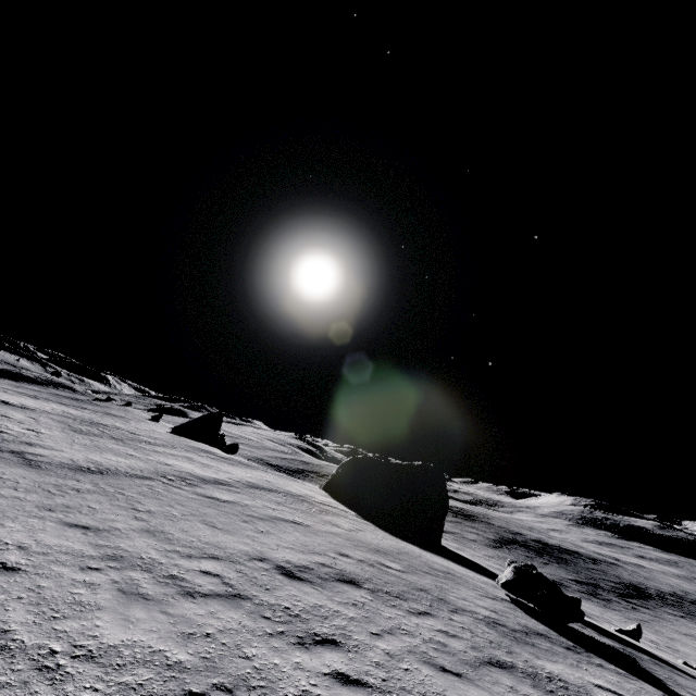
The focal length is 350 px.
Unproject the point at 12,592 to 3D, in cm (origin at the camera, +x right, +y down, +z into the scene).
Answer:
(-527, 383, 546)

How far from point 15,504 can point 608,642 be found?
64.7ft

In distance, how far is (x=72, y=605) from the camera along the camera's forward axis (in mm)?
5508

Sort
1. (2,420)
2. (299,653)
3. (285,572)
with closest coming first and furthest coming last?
(299,653) < (285,572) < (2,420)

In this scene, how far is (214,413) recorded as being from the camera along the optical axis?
2808 inches

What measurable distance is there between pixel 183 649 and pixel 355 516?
66.0 feet

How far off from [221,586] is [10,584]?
357 centimetres

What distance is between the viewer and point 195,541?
32.7ft

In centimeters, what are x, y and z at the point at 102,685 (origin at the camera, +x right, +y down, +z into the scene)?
(-287, 395, 407)

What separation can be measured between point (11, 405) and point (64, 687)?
1618 inches

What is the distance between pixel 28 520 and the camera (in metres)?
8.52

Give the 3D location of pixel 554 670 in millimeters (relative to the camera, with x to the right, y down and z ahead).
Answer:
(4714, 7376, 7961)

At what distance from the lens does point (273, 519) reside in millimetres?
15180

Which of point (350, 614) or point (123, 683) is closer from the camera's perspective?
point (123, 683)

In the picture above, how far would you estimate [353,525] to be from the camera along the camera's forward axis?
1897 centimetres

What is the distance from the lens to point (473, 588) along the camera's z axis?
13422 millimetres

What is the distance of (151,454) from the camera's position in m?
25.5

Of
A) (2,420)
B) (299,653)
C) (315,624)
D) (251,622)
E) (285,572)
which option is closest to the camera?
(299,653)

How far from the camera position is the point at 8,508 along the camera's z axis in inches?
353

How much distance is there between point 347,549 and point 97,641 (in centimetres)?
1004

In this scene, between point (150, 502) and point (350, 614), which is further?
point (150, 502)

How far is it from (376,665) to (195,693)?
3.16 meters

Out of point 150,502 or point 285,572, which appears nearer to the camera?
point 285,572
